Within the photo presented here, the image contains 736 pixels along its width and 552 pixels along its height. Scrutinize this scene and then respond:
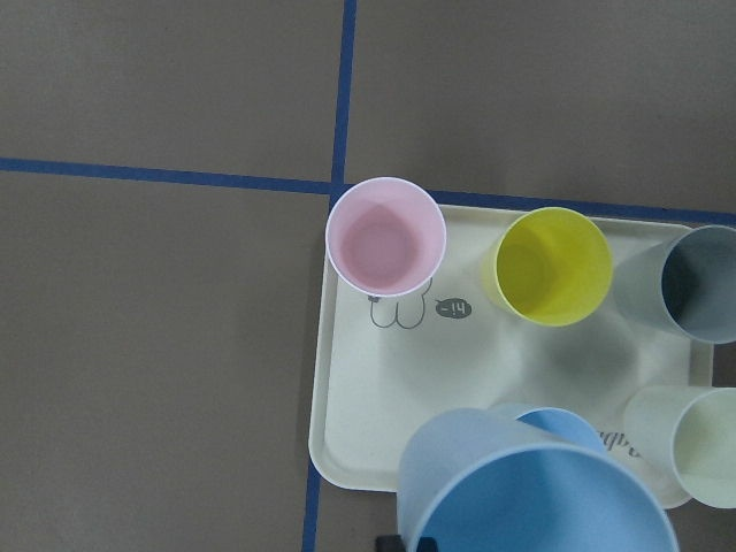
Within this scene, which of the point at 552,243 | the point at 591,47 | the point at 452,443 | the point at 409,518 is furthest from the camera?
the point at 591,47

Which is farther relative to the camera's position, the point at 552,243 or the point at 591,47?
the point at 591,47

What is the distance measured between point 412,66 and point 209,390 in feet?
0.996

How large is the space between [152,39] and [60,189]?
5.48 inches

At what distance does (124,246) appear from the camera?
416mm

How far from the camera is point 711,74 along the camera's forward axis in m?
0.440

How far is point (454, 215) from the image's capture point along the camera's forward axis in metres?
0.423

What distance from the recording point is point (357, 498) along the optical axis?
41.2 centimetres

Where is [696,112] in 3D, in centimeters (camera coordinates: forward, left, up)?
(43.8, -27.1, 13.7)

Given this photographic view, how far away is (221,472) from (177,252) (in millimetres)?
173

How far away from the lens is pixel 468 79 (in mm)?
433

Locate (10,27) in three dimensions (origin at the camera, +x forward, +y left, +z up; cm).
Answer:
(42.2, 28.5, 20.0)

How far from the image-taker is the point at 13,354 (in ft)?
1.342

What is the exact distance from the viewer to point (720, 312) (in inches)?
14.82

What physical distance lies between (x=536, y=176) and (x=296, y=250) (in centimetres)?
20.2

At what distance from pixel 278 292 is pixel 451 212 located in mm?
150

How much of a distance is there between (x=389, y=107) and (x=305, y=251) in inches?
5.29

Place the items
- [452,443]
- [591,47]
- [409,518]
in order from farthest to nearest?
[591,47], [452,443], [409,518]

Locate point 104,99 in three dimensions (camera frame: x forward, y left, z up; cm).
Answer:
(42.2, 20.9, 14.2)

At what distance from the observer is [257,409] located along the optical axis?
1.354 feet

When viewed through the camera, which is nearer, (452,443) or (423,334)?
(452,443)

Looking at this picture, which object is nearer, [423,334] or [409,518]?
[409,518]

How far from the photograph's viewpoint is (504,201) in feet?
1.409
